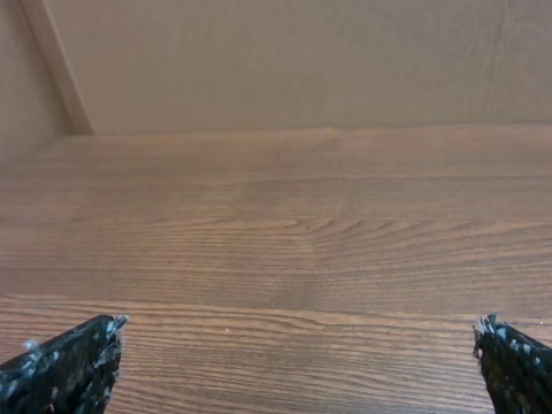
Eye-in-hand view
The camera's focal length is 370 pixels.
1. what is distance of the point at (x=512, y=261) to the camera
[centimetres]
30.5 cm, roughly.
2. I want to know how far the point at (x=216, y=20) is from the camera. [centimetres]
Close to 55.0 cm.
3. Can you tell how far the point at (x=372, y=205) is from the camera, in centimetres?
It's about 40.2 cm away.
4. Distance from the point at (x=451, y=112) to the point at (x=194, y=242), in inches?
It's about 16.7 in.
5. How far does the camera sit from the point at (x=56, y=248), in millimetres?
Maybe 416 mm.
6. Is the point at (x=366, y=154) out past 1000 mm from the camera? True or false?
false
